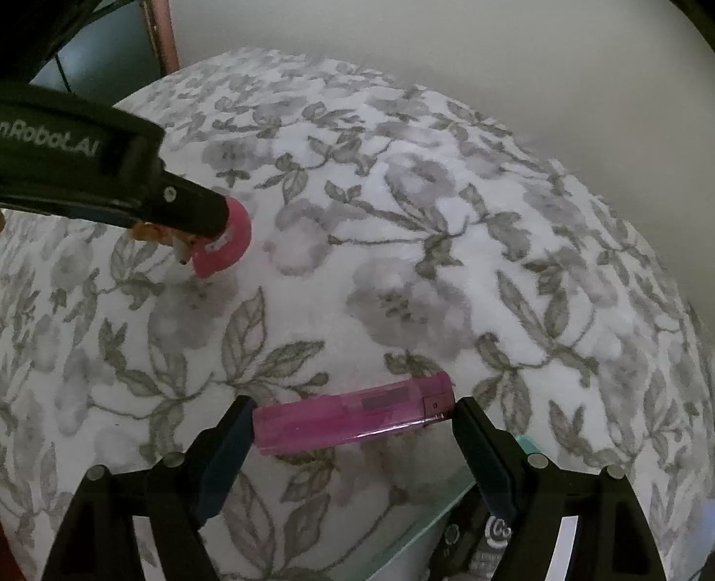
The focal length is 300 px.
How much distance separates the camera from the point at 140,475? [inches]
From the lens, the point at 140,475 is about 2.2 inches away.
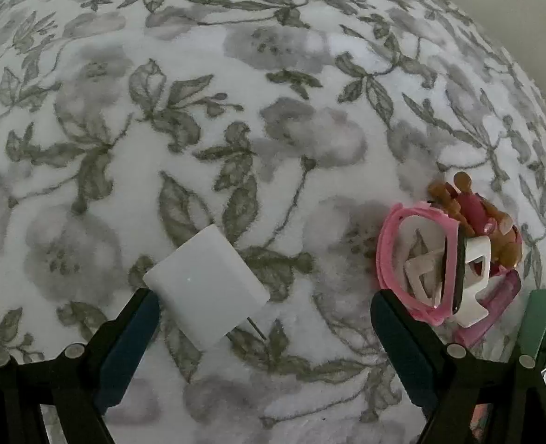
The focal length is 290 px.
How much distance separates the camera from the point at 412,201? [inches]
From the lens, the point at 412,201 is about 6.4 inches away.
